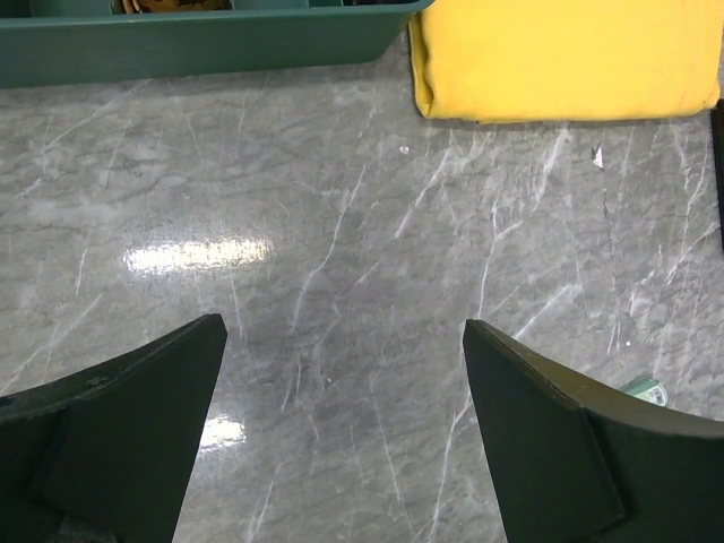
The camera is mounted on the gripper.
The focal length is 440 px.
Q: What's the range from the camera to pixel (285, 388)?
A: 311 mm.
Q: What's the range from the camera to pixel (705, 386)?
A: 402 mm.
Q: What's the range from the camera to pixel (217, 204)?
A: 302 mm.
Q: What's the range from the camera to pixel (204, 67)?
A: 284 mm.
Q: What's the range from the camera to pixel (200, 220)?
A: 299 mm.
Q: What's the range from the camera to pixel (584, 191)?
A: 374 mm.
